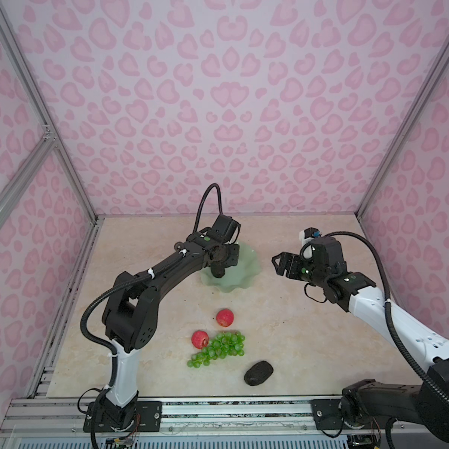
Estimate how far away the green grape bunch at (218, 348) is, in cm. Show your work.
Physical span ≈ 16.9 cm
Endpoints: (190, 356), (245, 340)
Span in pixels = √((245 − 190)² + (356 − 340)²) = 57 px
Focal length ≈ 280 px
Depth = focal length × physical span ÷ span in pixels = 280 × 16.9 ÷ 57 = 83.0 cm
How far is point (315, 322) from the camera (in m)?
0.924
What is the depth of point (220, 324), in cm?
89.6
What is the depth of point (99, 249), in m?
1.133
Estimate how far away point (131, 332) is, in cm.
51.7
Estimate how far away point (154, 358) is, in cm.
85.7
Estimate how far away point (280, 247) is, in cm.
112.8
